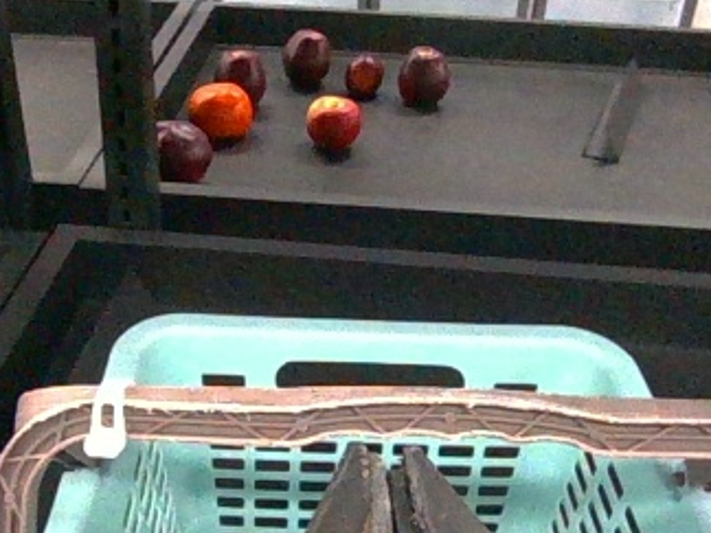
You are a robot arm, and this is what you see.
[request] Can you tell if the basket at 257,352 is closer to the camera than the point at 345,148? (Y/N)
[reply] Y
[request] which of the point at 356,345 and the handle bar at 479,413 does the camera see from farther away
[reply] the point at 356,345
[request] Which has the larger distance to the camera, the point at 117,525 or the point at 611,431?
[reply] the point at 117,525
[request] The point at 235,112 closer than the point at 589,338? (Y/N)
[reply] N
